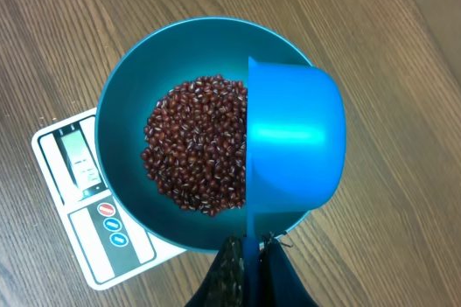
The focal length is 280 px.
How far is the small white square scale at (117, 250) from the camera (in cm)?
25.0
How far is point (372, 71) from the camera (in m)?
0.351
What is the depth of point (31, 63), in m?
0.271
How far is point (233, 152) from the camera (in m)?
0.243
